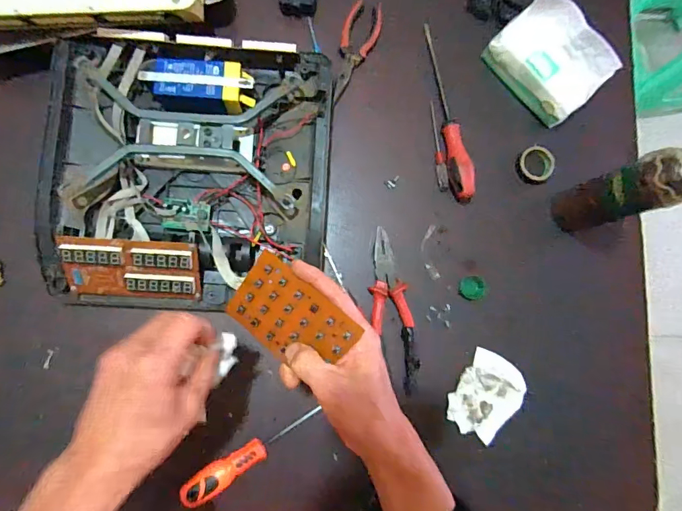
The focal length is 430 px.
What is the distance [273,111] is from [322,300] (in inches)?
12.07

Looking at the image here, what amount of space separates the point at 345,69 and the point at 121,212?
34.2cm

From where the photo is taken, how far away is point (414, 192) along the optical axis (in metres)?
0.58

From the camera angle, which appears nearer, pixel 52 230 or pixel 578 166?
pixel 52 230

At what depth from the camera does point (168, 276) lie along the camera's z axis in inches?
19.55

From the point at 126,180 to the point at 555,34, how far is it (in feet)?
1.83

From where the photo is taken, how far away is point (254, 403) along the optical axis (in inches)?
21.56

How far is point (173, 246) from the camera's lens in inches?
19.15

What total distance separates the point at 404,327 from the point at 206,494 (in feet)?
0.99

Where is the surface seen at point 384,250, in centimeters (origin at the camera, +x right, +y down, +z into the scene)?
(5.6, -0.6, 55.2)

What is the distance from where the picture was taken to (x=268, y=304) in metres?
0.37

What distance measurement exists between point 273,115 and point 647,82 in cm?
147.7

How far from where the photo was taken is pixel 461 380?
1.812ft

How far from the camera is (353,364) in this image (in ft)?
1.14

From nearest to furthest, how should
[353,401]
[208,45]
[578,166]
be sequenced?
[353,401] → [208,45] → [578,166]

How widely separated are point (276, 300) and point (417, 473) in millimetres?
178

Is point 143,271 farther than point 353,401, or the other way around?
point 143,271

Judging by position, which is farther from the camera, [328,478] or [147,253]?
[328,478]

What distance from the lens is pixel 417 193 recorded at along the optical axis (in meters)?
0.58

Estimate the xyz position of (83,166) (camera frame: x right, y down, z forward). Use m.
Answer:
(-0.308, -0.107, 0.519)

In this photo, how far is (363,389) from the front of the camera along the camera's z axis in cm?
33.5

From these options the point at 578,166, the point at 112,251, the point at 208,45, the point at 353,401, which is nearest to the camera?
the point at 353,401

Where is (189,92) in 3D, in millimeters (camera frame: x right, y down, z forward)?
(-180, -194, 516)
